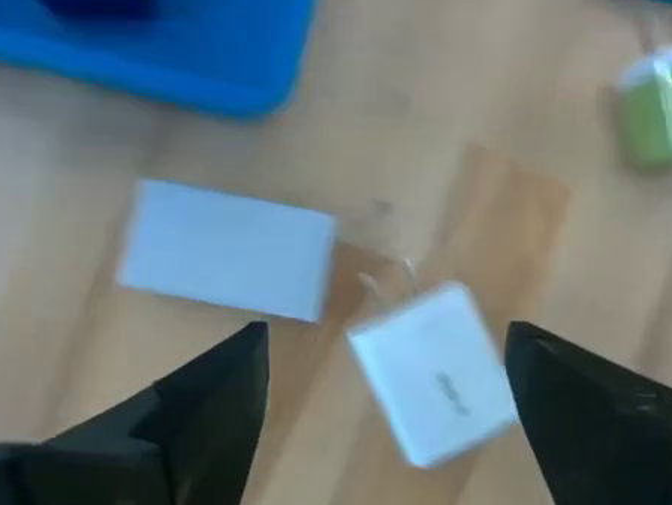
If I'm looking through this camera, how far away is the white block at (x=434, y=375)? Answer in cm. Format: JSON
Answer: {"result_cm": 14.4}
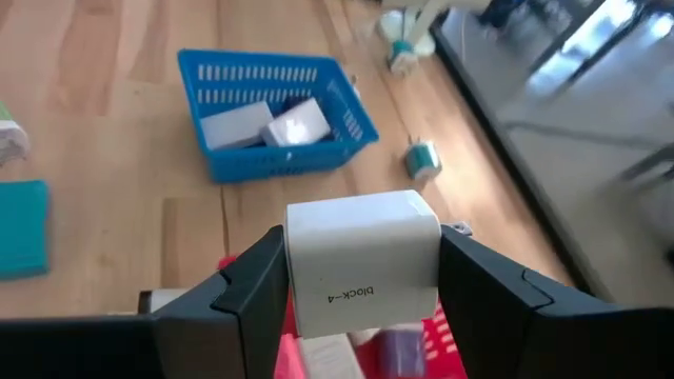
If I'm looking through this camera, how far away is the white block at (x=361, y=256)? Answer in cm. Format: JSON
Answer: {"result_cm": 9.7}
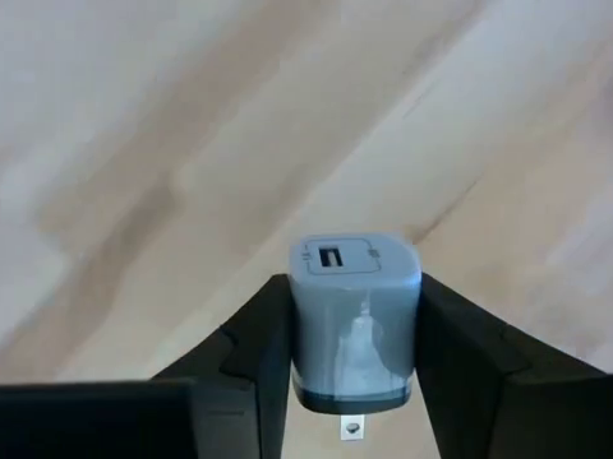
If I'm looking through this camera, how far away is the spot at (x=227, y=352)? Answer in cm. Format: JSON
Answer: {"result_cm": 6.6}
